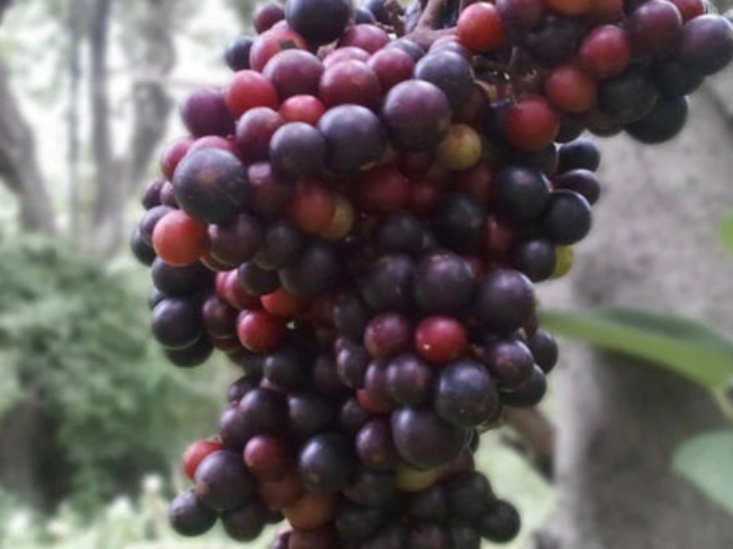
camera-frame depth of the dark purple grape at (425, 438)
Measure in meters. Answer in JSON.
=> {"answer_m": 0.324}
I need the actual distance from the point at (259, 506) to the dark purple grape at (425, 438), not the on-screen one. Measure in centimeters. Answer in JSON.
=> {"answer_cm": 5.3}
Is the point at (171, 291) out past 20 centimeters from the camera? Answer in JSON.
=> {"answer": true}
